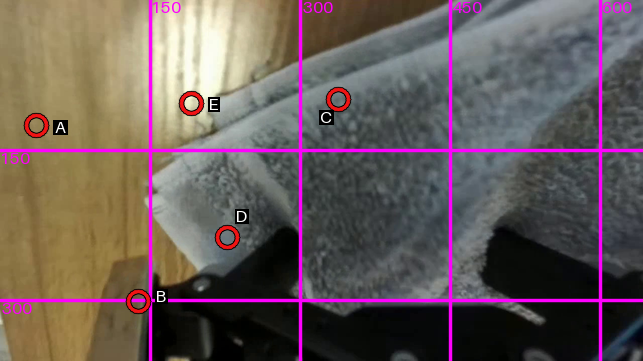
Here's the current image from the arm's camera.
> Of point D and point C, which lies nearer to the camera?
Point C
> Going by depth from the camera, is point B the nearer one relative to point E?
Yes
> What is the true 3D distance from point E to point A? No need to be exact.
0.06 m
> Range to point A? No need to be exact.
0.13 m
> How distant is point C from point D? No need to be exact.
0.07 m
